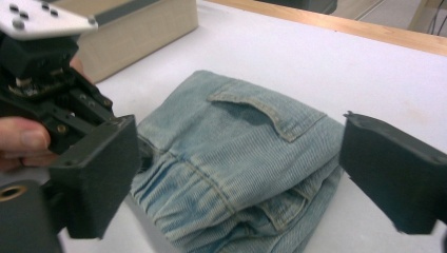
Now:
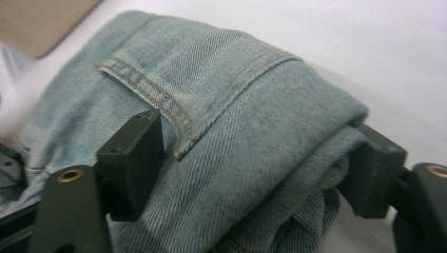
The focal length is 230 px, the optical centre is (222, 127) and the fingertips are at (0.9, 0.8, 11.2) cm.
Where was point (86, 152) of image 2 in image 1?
[198, 144]
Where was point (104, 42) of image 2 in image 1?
[205, 85]
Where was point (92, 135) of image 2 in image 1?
[204, 134]
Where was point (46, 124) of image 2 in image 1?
[166, 126]
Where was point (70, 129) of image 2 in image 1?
[187, 130]
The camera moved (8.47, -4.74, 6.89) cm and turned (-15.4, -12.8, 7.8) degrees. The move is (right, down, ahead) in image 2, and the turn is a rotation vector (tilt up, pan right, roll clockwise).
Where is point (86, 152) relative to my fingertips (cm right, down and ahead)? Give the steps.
Same point in image 1: (198, 144)
Lens distortion: small
With the camera's turn undone = (198, 144) rotated by (15.4, 12.8, -7.8) degrees = (248, 81)
Parallax in x = 248 - 86 = 162 px
Pixels from centre = 248 - 222 = 26 px
Depth = (focal length · move right - pixels from centre · move ahead) / parallax = (230 · 8.47 - 26 · 6.89) / 162 = (1948.1 - 179.14) / 162 = 1768.96 / 162 = 10.9 cm
Right of the camera = (x - centre x) · depth / focal length = (86 - 222) · 10.9 / 230 = -6.4 cm
Down from the camera = (y - centre y) · depth / focal length = (152 - 127) · 10.9 / 230 = 1.2 cm
Offset = (right, down, depth) - fingertips = (-6.4, 1.2, 10.9) - (0.9, 0.8, 11.2) = (-7.3, 0.4, -0.3) cm
Between the fingers? no
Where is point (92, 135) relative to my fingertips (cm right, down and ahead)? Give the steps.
Same point in image 1: (204, 134)
Lens distortion: small
With the camera's turn undone = (204, 134) rotated by (15.4, 12.8, -7.8) degrees = (253, 70)
Parallax in x = 253 - 92 = 161 px
Pixels from centre = 253 - 222 = 31 px
Depth = (focal length · move right - pixels from centre · move ahead) / parallax = (230 · 8.47 - 31 · 6.89) / 161 = (1948.1 - 213.59) / 161 = 1734.51 / 161 = 10.8 cm
Right of the camera = (x - centre x) · depth / focal length = (92 - 222) · 10.8 / 230 = -6.1 cm
Down from the camera = (y - centre y) · depth / focal length = (135 - 127) · 10.8 / 230 = 0.4 cm
Offset = (right, down, depth) - fingertips = (-6.1, 0.4, 10.8) - (0.9, 0.8, 11.2) = (-7.0, -0.4, -0.4) cm
Between the fingers? no
